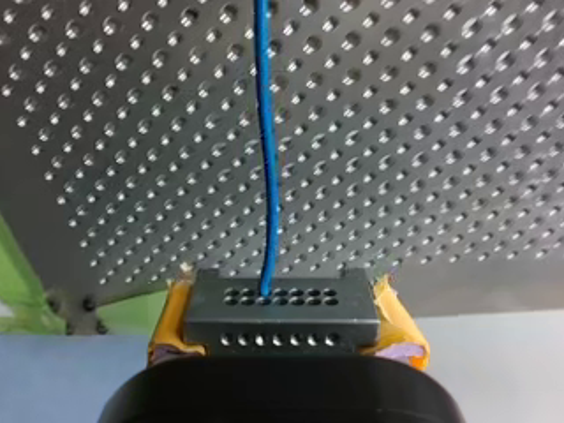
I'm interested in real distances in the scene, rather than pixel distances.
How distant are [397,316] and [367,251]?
10.34 inches

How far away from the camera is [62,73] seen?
0.949ft

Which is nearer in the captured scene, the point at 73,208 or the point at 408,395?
the point at 408,395

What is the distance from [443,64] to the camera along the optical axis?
28.7 centimetres

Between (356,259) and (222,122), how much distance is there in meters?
0.15

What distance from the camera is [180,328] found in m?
0.12

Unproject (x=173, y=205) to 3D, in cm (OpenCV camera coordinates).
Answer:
(-7.3, -0.4, 35.5)

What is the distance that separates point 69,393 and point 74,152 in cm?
29.2

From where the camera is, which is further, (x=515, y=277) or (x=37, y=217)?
(x=515, y=277)

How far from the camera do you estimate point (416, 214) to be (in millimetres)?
356

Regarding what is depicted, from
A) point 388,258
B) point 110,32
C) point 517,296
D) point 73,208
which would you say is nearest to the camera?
point 110,32

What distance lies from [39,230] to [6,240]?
0.096 feet

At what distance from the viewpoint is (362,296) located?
11.7 cm

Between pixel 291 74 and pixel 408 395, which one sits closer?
pixel 408 395

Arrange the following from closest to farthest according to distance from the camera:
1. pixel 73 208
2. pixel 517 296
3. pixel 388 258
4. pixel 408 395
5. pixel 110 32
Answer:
pixel 408 395
pixel 110 32
pixel 73 208
pixel 388 258
pixel 517 296

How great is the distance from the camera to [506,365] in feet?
1.59

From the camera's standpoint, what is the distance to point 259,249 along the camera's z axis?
0.38m

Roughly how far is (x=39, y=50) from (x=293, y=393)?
0.872 ft

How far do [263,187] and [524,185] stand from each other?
0.17 m

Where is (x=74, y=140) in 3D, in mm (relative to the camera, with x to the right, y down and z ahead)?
(-124, -43, 318)

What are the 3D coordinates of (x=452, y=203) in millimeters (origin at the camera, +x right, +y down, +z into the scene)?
(112, -5, 354)

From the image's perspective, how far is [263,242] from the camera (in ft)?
1.23

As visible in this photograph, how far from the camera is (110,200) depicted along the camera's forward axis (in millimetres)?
349
